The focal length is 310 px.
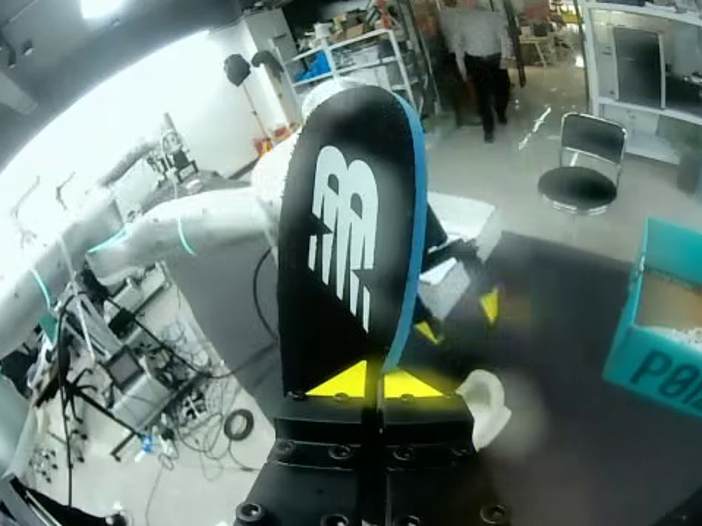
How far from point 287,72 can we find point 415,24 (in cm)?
244.6

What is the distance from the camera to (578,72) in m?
3.282

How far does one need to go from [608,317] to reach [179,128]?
485.7 centimetres

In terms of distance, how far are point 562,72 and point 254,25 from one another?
527.1 cm

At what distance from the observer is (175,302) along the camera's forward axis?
2.546 m

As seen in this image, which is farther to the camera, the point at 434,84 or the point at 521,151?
the point at 434,84

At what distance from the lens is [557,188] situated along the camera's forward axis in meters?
1.078

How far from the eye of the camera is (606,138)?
911 millimetres

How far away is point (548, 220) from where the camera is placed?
1.730 m

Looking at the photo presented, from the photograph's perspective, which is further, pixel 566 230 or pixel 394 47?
pixel 394 47

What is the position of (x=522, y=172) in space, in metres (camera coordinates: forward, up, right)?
(2.221, 0.756, 1.420)

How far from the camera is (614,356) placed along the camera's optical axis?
1.075 feet

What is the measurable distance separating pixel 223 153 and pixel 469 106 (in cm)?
369.1

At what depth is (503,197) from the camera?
2085mm

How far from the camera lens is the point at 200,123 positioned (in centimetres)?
388.4

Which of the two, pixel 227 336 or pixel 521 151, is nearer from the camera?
pixel 227 336

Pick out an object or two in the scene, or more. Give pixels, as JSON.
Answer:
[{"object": "black insole", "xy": [346, 239]}, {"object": "dark table", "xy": [586, 479]}]

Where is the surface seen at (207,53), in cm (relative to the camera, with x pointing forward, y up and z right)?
(351.9, 309.2, -226.6)
